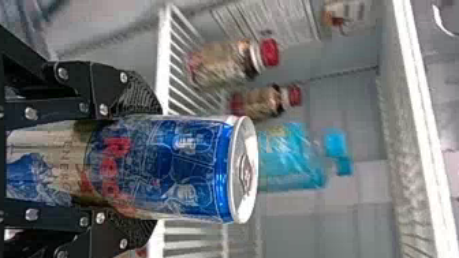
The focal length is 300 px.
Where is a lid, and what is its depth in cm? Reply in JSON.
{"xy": [242, 167], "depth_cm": 13.8}
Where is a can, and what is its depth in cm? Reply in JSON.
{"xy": [164, 167], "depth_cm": 12.6}
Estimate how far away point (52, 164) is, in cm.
14.4
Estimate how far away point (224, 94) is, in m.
0.54
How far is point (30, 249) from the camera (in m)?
0.11
